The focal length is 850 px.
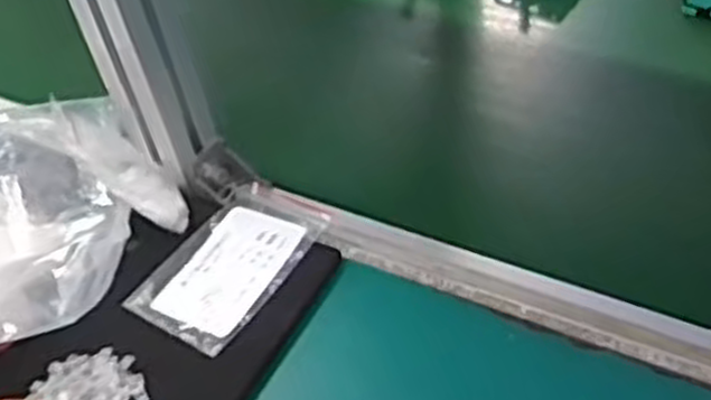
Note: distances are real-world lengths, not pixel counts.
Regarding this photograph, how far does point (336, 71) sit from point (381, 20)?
0.209 ft

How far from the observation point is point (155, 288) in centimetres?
58.4

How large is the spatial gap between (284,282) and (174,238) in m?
0.087

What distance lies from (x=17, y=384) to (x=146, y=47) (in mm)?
209

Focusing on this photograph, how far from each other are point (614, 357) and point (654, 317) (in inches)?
1.75

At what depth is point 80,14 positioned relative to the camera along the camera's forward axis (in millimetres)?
538

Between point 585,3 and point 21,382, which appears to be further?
point 585,3

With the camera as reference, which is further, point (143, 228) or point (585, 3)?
point (585, 3)

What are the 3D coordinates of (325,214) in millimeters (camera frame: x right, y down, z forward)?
(-18, 8, 596)

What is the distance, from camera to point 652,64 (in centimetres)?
71.3

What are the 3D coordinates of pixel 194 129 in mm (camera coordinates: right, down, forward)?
(-107, -51, 611)

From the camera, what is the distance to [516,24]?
31.23 inches

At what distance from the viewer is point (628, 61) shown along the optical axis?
724 millimetres

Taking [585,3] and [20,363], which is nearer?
[20,363]

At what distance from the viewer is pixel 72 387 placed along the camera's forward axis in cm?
53.9

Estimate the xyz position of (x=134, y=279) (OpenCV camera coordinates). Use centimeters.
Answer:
(-13.7, 4.8, 59.2)

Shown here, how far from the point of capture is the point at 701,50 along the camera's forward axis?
695 millimetres

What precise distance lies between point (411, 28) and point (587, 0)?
17.5cm

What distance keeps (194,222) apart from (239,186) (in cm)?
4.7

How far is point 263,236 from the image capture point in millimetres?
593

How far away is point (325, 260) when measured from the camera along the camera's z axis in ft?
1.890
